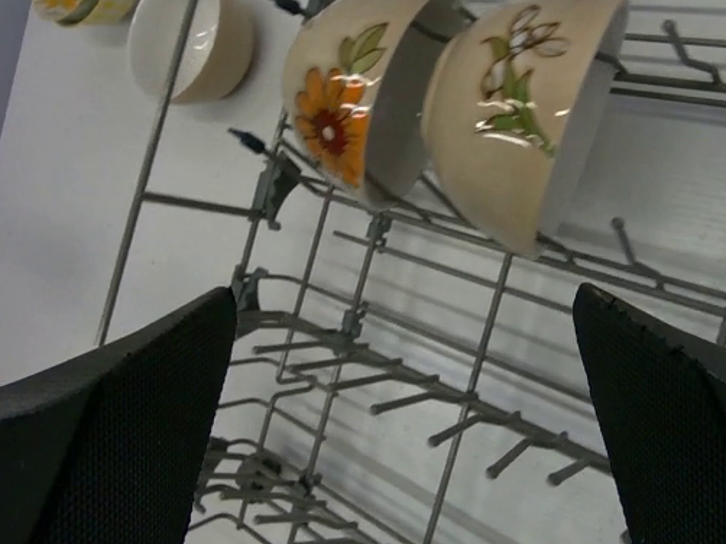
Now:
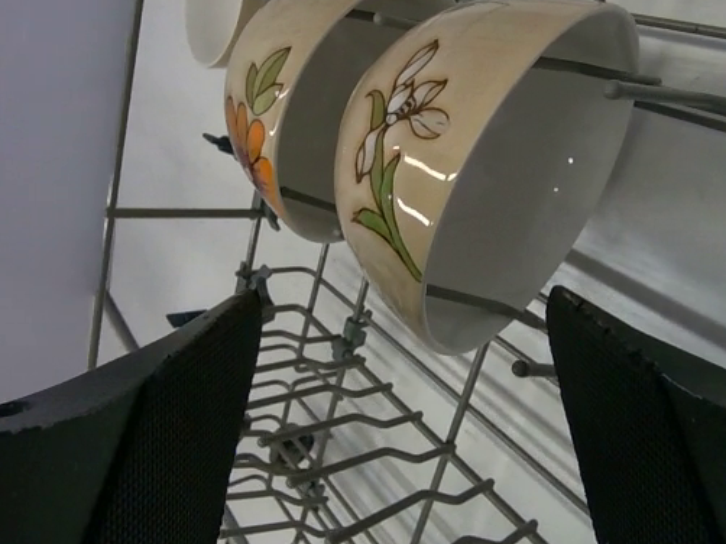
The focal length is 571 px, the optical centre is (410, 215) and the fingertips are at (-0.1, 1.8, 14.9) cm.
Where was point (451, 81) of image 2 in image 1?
[563, 23]
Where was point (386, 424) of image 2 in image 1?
[397, 403]
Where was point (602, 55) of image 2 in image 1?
[607, 42]
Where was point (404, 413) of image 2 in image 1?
[418, 380]
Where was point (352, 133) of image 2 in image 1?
[470, 70]
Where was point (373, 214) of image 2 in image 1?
[507, 117]
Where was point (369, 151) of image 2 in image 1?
[499, 74]
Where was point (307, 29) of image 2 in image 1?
[398, 11]
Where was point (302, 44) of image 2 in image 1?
[398, 20]
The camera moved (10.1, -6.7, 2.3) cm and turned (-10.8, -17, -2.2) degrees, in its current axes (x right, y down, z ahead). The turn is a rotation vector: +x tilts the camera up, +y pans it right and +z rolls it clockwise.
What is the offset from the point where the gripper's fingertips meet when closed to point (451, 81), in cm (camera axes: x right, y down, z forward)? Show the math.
In image 1: (563, 23)
Lens distortion: small
Corrected for the turn = (563, 23) rotated by (10.8, 17, 2.2) degrees = (806, -137)
Disparity in x = 806 - 451 = 355 px
Pixels from centre = 806 - 410 = 396 px
Depth = (focal length × move right - pixels from centre × move ahead) / disparity = (571 × 10.1 - 396 × 2.3) / 355 = (5767.1 - 910.8) / 355 = 4856.3 / 355 = 13.7 cm
Right of the camera = (x - centre x) × depth / focal length = (451 - 410) × 13.7 / 571 = 1.0 cm
Down from the camera = (y - centre y) × depth / focal length = (81 - 215) × 13.7 / 571 = -3.2 cm
From the fingertips = (right, down, depth) - fingertips = (1.0, -3.2, 13.7) - (-0.1, 1.8, 14.9) = (1.1, -5.0, -1.2) cm
Between the fingers? no
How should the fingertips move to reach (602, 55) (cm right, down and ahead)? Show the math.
In image 1: (607, 42)
Lens distortion: small
Corrected for the turn = (607, 42) rotated by (10.8, 17, 2.2) degrees = (868, -116)
Disparity in x = 868 - 602 = 266 px
Pixels from centre = 868 - 410 = 458 px
Depth = (focal length × move right - pixels from centre × move ahead) / disparity = (571 × 10.1 - 458 × 2.3) / 266 = (5767.1 - 1053.4) / 266 = 4713.7 / 266 = 17.7 cm
Right of the camera = (x - centre x) × depth / focal length = (602 - 410) × 17.7 / 571 = 6.0 cm
Down from the camera = (y - centre y) × depth / focal length = (55 - 215) × 17.7 / 571 = -5.0 cm
From the fingertips = (right, down, depth) - fingertips = (6.0, -5.0, 17.7) - (-0.1, 1.8, 14.9) = (6.1, -6.8, 2.8) cm
Between the fingers? no
